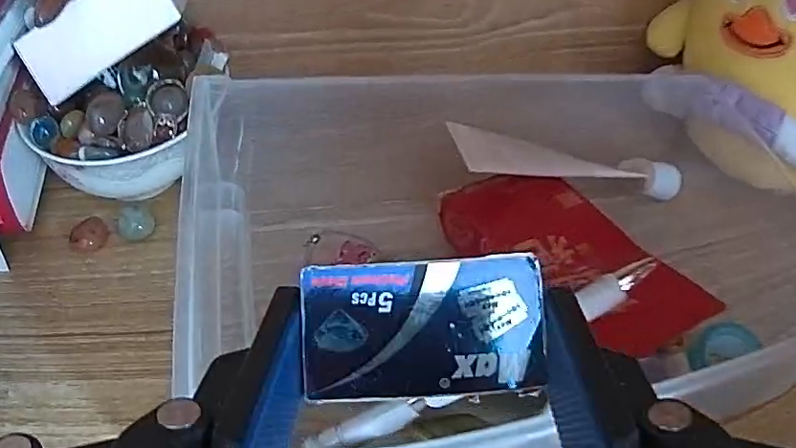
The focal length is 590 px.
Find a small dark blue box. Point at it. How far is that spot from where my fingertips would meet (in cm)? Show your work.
Where the fingertips would meet: at (424, 307), depth ≈ 13.1 cm
Small dark blue box: at (386, 328), depth ≈ 11.1 cm
Ahead = object depth - fingertip depth = 11.1 - 13.1 = -2.0 cm
Right of the fingertips ≈ -0.7 cm
Down from the fingertips ≈ -0.1 cm
Straight-line distance = √(ahead² + right² + down²) = √((-2.0)² + (-0.7)² + (-0.1)²) = 2.1 cm
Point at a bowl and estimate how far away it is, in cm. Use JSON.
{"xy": [131, 177], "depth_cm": 23.5}
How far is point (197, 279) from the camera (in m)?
0.161
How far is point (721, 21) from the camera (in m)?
0.316
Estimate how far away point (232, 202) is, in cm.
25.7
